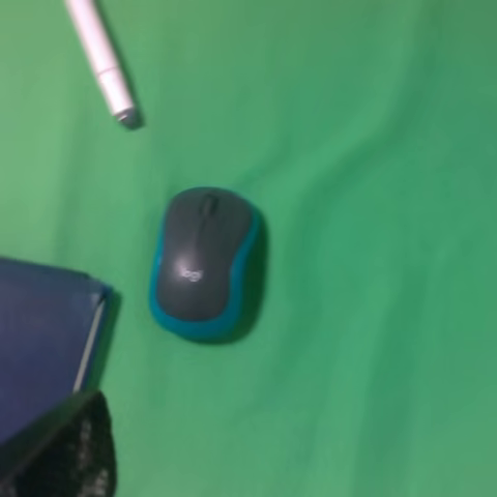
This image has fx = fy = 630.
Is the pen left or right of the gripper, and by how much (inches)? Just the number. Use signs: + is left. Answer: +6.4
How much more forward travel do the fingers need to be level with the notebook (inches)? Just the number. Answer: 9.8
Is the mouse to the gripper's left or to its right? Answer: left
